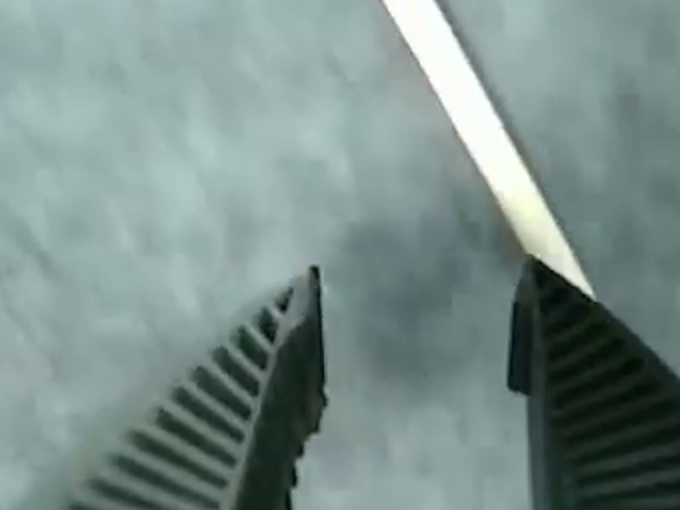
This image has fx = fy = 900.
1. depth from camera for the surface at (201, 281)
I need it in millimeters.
It's 138 millimeters away.
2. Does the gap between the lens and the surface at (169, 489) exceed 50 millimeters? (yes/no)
yes
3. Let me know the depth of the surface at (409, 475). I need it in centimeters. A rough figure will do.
16 centimeters from the camera.
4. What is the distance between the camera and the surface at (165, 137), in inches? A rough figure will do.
I'd say 5 inches.
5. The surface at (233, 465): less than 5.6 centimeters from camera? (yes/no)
no
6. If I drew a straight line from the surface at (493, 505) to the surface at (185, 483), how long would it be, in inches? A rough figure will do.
They're about 3 inches apart.
